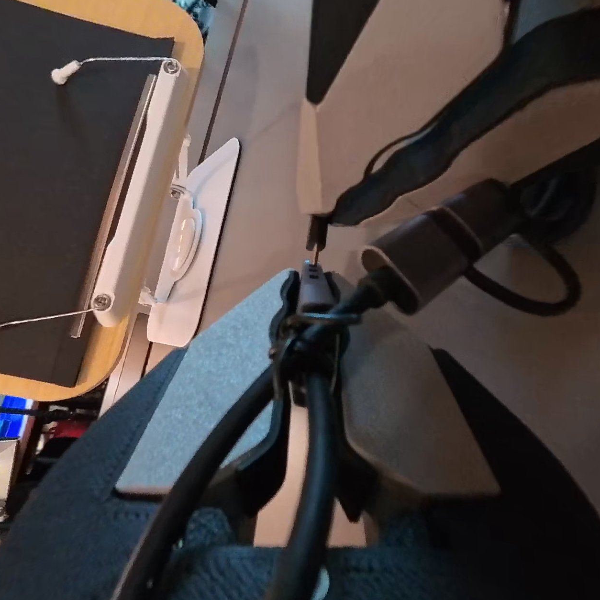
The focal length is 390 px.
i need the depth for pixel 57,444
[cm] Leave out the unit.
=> 216.7
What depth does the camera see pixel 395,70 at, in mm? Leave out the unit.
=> 78
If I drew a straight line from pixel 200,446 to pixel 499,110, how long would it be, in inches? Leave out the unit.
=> 3.6
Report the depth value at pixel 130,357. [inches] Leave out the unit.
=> 21.5
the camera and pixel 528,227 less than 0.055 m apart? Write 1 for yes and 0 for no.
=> 0
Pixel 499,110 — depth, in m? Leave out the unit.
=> 0.085
